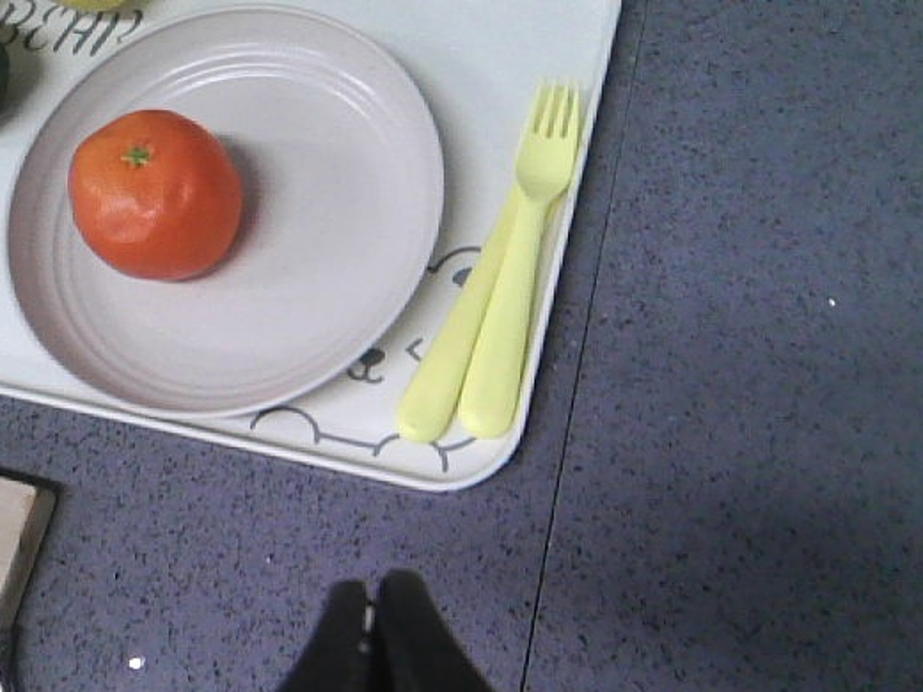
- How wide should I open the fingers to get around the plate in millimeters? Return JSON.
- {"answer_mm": 202}
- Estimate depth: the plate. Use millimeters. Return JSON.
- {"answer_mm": 414}
